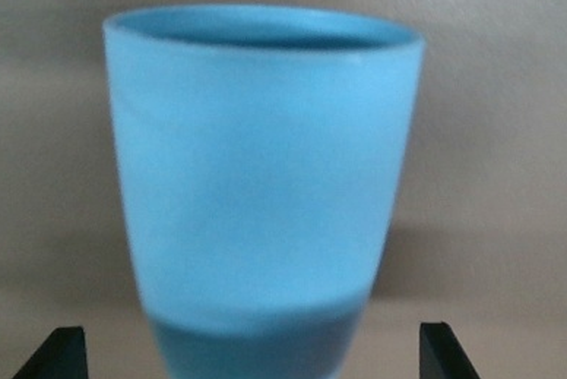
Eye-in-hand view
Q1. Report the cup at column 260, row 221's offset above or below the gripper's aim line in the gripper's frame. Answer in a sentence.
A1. Aligning the fingers with the cup at column 260, row 221, as seen in the wrist camera, takes a vertical move of 45 mm up.

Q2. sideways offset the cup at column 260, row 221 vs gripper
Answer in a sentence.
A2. Compared with the fingertips, the cup at column 260, row 221 sits off to the side by 4 mm right.

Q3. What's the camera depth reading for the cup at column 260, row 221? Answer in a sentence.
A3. The distance from the camera to the cup at column 260, row 221 is 117 mm.

